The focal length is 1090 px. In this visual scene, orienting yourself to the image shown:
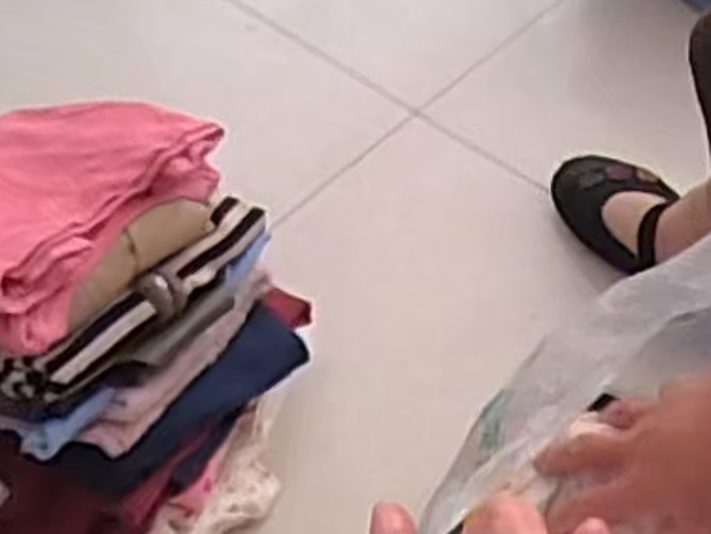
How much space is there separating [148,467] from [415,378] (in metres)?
0.226

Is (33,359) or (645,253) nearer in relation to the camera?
(33,359)

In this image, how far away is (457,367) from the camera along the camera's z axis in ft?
2.879

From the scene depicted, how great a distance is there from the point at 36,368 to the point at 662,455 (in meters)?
0.351

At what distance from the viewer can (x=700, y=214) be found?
0.759 meters

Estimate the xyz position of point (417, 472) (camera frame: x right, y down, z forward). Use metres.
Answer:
(0.048, 0.150, 0.821)

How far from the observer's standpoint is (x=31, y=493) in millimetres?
734

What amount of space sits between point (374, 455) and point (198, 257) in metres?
0.212

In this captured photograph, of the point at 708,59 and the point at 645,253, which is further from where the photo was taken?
the point at 645,253

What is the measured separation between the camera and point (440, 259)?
3.047ft

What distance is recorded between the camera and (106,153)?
27.88 inches

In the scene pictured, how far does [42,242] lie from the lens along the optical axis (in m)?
0.648

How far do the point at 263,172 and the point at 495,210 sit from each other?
20.3cm

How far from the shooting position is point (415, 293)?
91.3 centimetres

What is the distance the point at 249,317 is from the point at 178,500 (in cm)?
12.9

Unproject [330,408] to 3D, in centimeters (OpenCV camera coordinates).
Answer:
(-1.6, 10.5, 84.8)

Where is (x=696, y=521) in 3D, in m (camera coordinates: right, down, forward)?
(0.172, 0.129, 0.547)

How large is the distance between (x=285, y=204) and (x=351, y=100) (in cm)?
20.6

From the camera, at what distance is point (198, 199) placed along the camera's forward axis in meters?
0.735

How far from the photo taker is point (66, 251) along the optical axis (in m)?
0.645
